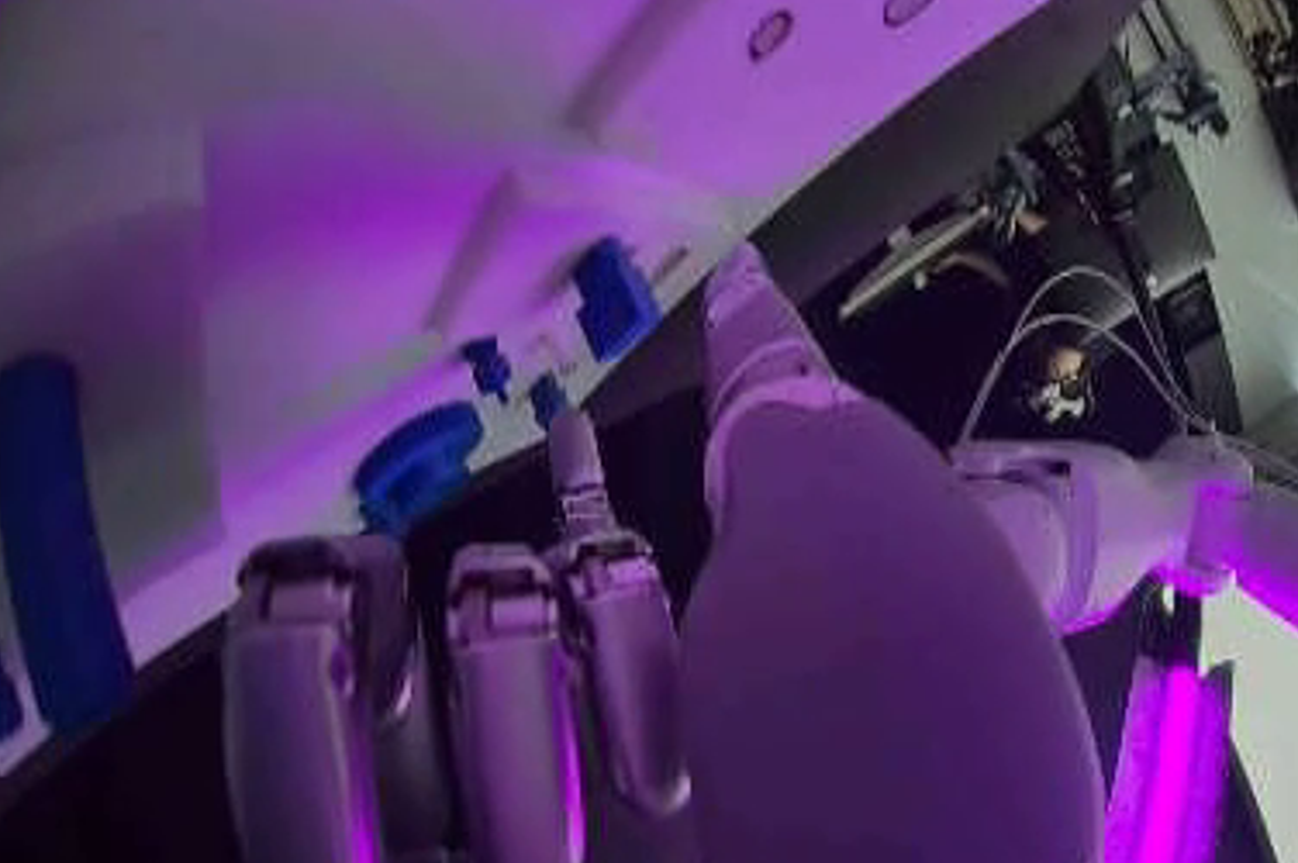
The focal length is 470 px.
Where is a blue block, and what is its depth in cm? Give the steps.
Location: (616, 302)
Edge pixels: (583, 312), (647, 280)
Size in pixels = √((647 − 583)² + (312 − 280)²) = 72 px
Real size ≈ 2.2 cm
Depth = focal length × real size / size in pixels = 470 × 2.2 / 72 = 14.4 cm
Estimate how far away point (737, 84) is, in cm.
10.0
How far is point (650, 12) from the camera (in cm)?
7.2
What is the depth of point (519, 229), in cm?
10.4
